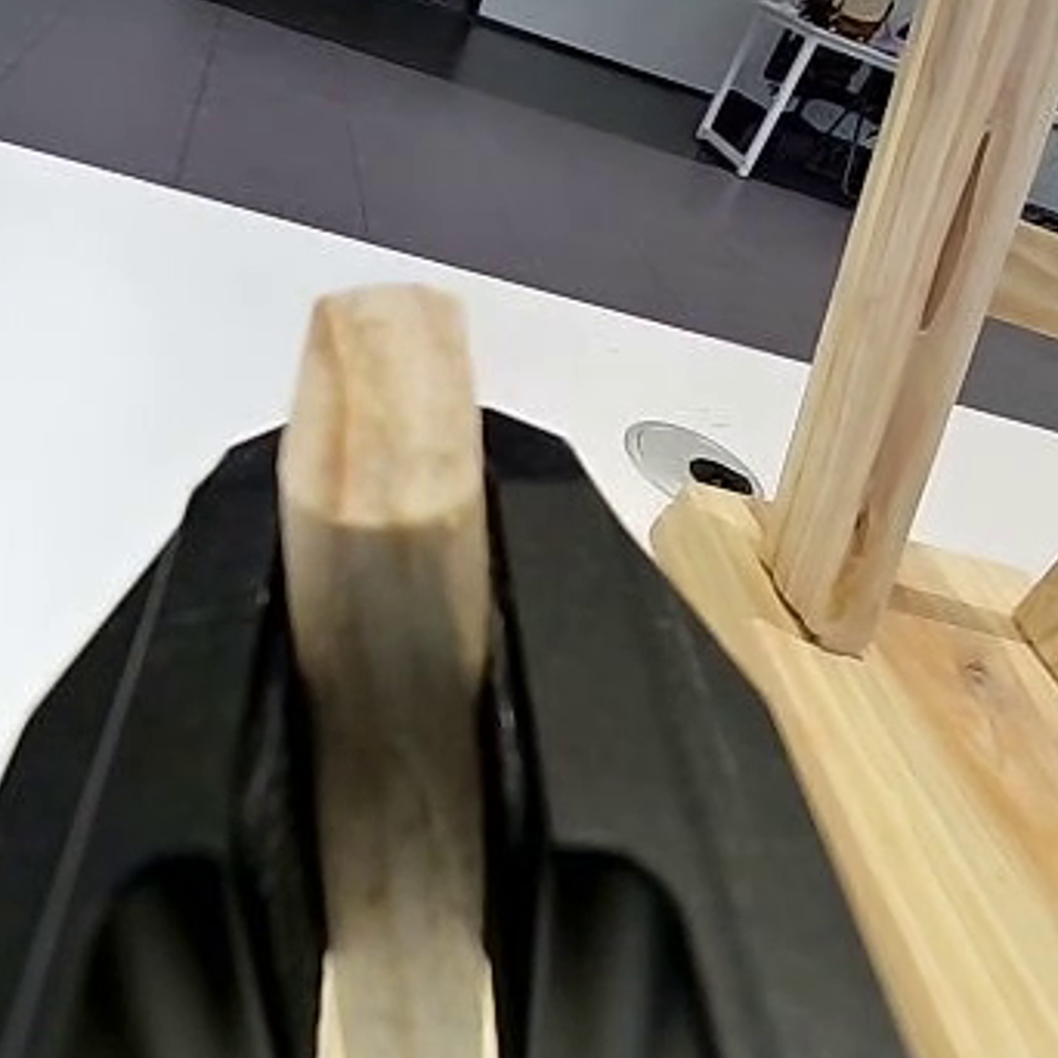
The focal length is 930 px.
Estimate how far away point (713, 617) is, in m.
0.283
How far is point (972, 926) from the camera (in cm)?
20.8
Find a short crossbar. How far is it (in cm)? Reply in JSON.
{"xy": [394, 570], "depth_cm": 6.0}
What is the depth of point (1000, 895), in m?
0.220
